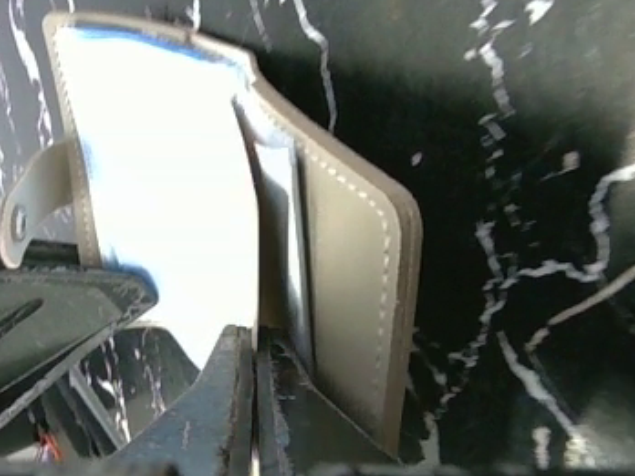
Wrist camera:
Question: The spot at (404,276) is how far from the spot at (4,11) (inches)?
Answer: 9.5 inches

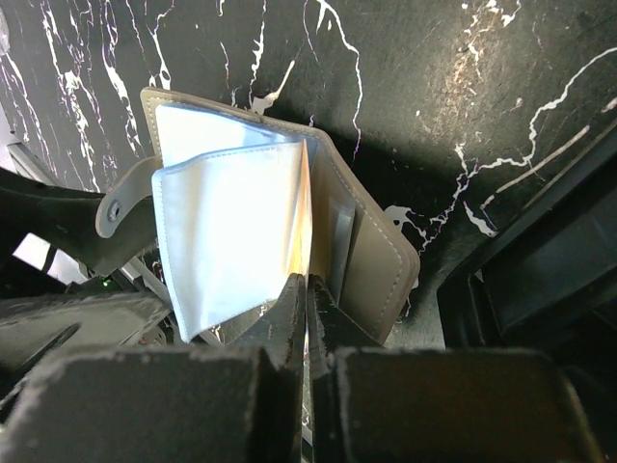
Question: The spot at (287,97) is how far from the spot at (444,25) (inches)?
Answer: 2.7 inches

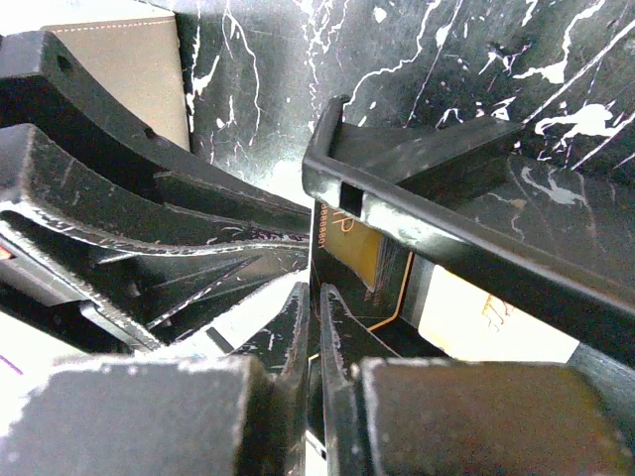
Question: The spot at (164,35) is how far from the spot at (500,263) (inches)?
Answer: 9.0 inches

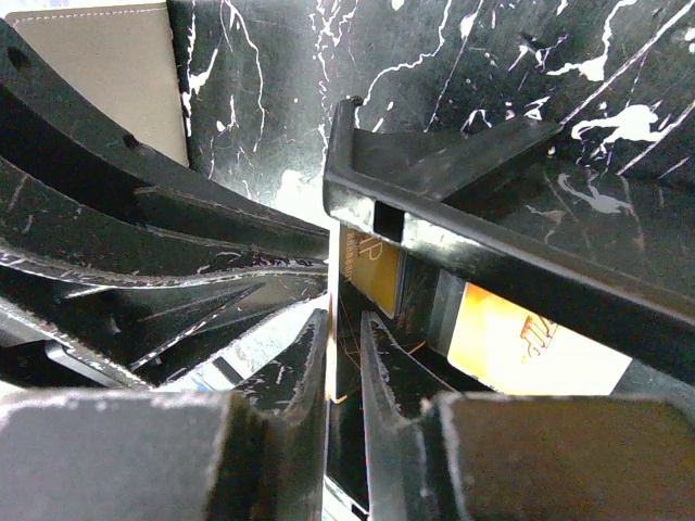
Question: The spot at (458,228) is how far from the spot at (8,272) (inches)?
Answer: 3.6 inches

